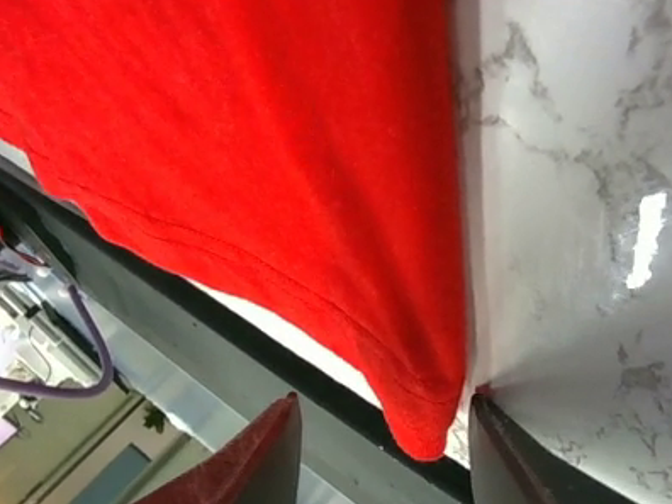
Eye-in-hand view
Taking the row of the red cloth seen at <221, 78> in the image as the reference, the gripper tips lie below it.
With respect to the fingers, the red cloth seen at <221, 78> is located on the left.
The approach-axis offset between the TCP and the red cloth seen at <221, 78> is 2 centimeters.
